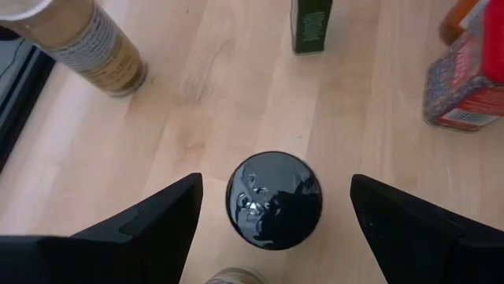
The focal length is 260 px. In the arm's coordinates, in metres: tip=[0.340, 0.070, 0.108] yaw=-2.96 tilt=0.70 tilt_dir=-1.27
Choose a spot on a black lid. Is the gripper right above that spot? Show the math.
Black lid: pixel (273, 193)
Spot straight below the gripper: (277, 189)
Error right in the image ≈ -0.001 m
Error up in the image ≈ -0.002 m
Image right, in the arm's axes = (cos(yaw), sin(yaw)) = (cos(-2.96), sin(-2.96)) = (-0.984, -0.181)
Image up, in the arm's axes = (-sin(yaw), cos(yaw)) = (0.181, -0.984)
Move = error right × image right + error up × image up = -0.001 × (-0.984, -0.181) + (-0.002) × (0.181, -0.984) = (0.001, 0.002) m
New position = tip + move = (0.340, 0.070) + (0.001, 0.002) = (0.341, 0.072) m
Distance to move = √(0.001² + 0.002²) = 0.002 m
Lined up (within 0.02 m)? 0.002 < 0.02, so yes
